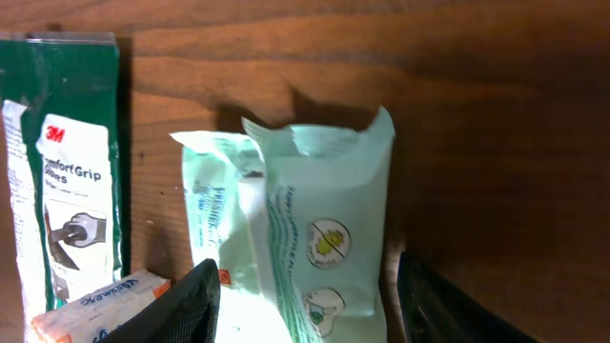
How far laterally do the gripper fingers have to travel to be aligned with the packet at (58, 65)? Answer: left: 0.140 meters
State the up/down offset of the packet at (58, 65) from the gripper's pointing line in the gripper's own frame. Answer: up: 0.053 meters
Depth reading at the packet at (58, 65)? Answer: approximately 0.175 meters
